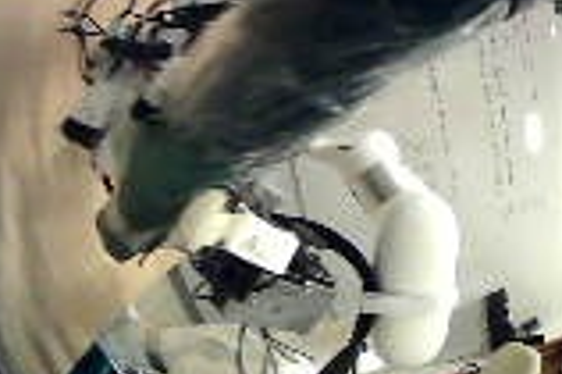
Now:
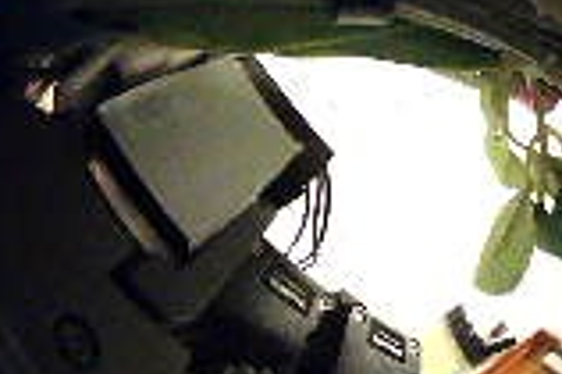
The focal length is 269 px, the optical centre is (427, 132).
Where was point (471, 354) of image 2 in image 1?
[499, 340]
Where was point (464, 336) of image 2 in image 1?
[498, 322]
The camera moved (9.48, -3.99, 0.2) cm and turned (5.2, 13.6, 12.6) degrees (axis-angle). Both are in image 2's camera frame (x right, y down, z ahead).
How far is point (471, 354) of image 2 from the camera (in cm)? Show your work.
Match in image 1: (499, 340)
Lens distortion: too large to triangulate
Depth ≈ 106.4 cm
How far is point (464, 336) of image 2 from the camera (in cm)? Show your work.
Match in image 1: (498, 322)
Lens distortion: too large to triangulate
Depth ≈ 106.6 cm
